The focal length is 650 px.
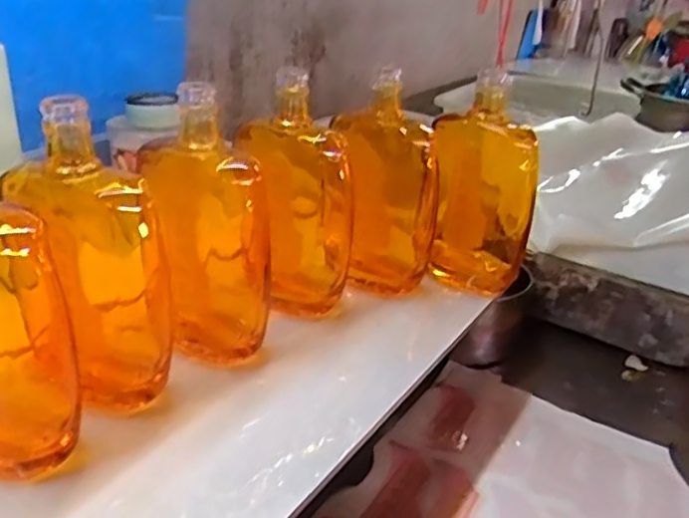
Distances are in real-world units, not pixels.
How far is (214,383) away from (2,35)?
41.4 centimetres

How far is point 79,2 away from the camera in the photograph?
26.87 inches

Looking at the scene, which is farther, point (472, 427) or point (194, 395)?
point (472, 427)

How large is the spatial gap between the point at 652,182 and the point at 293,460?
72.3 centimetres

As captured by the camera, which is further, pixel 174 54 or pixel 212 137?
pixel 174 54

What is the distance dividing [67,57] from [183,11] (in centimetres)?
16.6

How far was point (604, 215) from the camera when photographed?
956 millimetres

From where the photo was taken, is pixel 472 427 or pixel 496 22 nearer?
pixel 472 427

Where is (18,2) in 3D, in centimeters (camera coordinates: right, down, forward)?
(-31.7, -24.9, 62.7)

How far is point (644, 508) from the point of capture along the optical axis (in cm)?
53.3

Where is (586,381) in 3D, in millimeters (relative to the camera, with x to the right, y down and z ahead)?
(260, 131, 692)

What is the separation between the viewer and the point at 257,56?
959 millimetres

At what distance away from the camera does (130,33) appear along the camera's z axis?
739 mm

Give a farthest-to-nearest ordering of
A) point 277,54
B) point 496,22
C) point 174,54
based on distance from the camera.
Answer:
point 496,22 > point 277,54 > point 174,54

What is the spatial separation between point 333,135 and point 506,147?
0.153m

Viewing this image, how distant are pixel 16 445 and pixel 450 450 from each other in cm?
36.6

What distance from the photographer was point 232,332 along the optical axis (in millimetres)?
491

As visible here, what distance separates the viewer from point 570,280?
0.735 meters

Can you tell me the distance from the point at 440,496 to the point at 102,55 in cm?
57.9

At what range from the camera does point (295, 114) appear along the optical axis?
50.7cm

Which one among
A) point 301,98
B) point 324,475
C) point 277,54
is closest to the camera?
point 324,475

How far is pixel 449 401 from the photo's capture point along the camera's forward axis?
2.148ft

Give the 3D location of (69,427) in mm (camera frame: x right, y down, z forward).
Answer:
(-159, 97, 373)
